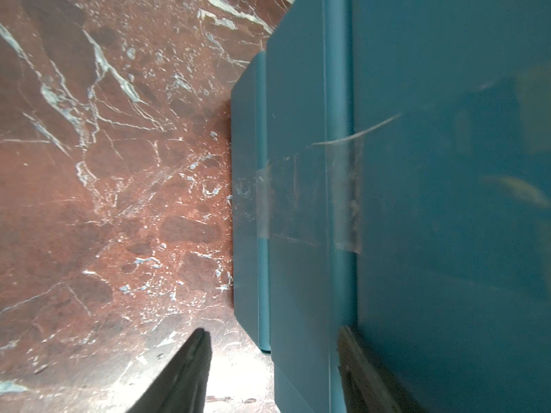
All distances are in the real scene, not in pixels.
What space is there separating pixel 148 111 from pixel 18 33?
85mm

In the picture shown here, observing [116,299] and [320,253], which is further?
[116,299]

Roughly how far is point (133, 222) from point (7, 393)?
0.411 ft

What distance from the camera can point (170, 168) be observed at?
0.662ft

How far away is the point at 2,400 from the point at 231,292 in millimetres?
161

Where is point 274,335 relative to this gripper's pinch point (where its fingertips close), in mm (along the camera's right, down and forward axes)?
(0, 29, 56)

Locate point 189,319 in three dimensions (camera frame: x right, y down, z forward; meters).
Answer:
(-0.078, 0.096, 0.209)

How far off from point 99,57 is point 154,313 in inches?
7.71

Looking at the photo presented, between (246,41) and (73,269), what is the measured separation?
246mm

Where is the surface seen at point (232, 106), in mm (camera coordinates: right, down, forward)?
(-38, -85, 208)

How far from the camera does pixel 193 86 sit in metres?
0.212

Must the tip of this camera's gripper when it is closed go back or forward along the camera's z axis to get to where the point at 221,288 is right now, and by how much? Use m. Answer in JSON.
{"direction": "forward", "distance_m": 0.128}

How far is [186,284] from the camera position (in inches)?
8.19

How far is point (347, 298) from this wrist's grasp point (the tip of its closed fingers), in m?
0.033

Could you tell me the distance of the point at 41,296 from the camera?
16.0 centimetres

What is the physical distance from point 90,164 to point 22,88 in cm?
5.9

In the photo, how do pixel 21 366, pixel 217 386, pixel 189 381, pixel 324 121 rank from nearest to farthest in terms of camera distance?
pixel 189 381
pixel 324 121
pixel 21 366
pixel 217 386

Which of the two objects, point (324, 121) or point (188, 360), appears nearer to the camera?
point (188, 360)

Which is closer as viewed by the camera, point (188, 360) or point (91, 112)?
point (188, 360)

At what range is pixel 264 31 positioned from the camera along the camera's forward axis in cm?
25.0

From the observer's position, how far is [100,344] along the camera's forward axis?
0.176 m

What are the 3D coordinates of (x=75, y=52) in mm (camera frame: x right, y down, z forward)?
(-148, -107, 170)

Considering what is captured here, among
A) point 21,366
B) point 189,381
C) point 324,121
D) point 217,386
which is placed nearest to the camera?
point 189,381

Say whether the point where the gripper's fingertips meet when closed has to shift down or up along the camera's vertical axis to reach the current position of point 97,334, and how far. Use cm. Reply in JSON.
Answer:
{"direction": "down", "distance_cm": 4.1}

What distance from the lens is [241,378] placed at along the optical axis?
233 mm

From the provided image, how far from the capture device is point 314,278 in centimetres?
11.0

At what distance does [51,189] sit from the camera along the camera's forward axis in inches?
6.42
